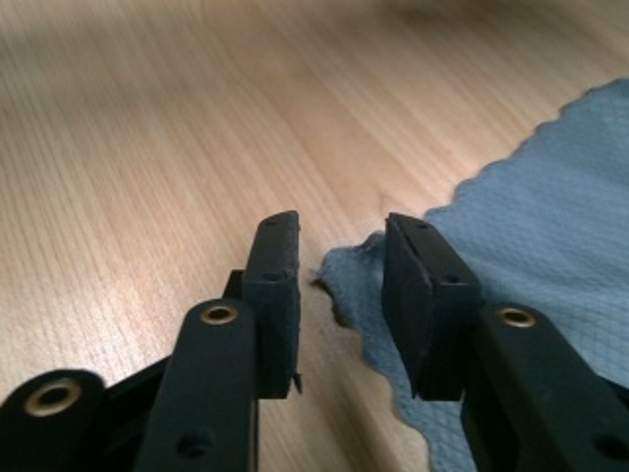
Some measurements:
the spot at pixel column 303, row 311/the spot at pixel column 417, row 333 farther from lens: the spot at pixel column 303, row 311
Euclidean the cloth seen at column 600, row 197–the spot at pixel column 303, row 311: 3.8 inches
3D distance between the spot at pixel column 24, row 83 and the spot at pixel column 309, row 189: 4.2 inches
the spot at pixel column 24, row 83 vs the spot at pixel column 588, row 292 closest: the spot at pixel column 588, row 292
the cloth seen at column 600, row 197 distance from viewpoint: 5.1 inches
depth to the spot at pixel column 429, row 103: 5.8 inches
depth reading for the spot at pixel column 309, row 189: 5.0 inches
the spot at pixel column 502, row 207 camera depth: 5.0 inches
